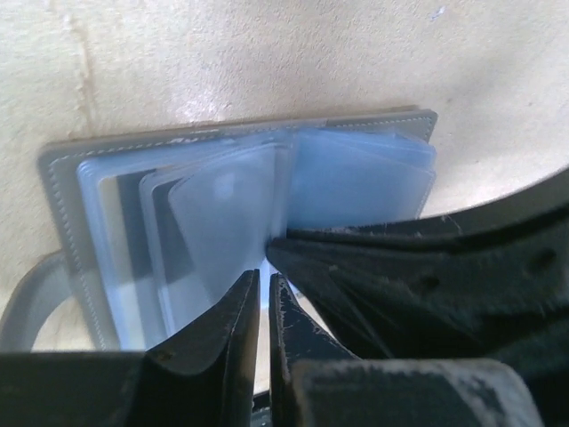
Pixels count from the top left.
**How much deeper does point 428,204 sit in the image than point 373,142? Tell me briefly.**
Around 5 cm deeper.

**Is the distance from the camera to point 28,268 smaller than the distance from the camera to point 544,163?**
Yes

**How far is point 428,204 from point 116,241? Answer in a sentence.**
They're about 17 cm apart.

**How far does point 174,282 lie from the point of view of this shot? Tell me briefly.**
Roughly 16 cm from the viewpoint.

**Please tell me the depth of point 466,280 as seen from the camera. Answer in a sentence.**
Its depth is about 10 cm.

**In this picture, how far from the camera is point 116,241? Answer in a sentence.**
It's 14 cm away.

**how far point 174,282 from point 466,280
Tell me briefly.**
11 cm or so.

